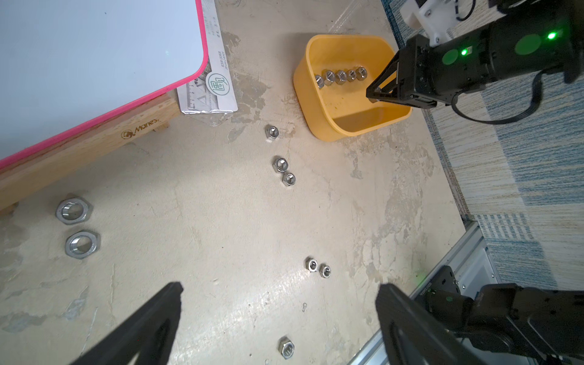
> Would the gripper still be short of the shallow yellow-orange plastic tray at column 339, row 112 after advancing 60 cm in the direction it points?
A: No
B: Yes
A
> Would the gripper still be short of the wooden stand at column 49, row 165 after advancing 20 cm in the direction it points?
A: Yes
B: No
B
> Would the gripper still be short of the whiteboard at column 92, row 57 after advancing 6 cm in the direction it points?
A: No
B: Yes
B
> Do we move right or left to line up with the shallow yellow-orange plastic tray at column 339, row 112?
A: right
B: left
A
